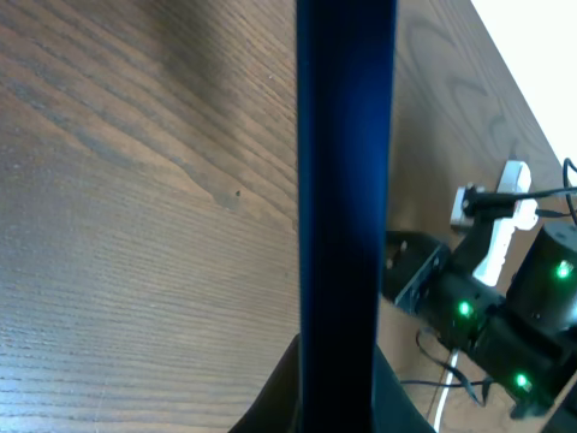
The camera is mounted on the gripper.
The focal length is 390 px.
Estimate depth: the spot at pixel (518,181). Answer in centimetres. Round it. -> 59 cm or so.
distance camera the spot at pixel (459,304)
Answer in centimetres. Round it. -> Looks like 29 cm.
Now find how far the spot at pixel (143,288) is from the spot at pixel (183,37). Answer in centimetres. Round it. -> They're about 17 cm apart.
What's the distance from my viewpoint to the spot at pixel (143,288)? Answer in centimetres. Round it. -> 28 cm or so.
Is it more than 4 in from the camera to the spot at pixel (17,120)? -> yes
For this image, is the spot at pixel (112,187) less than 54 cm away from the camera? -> yes
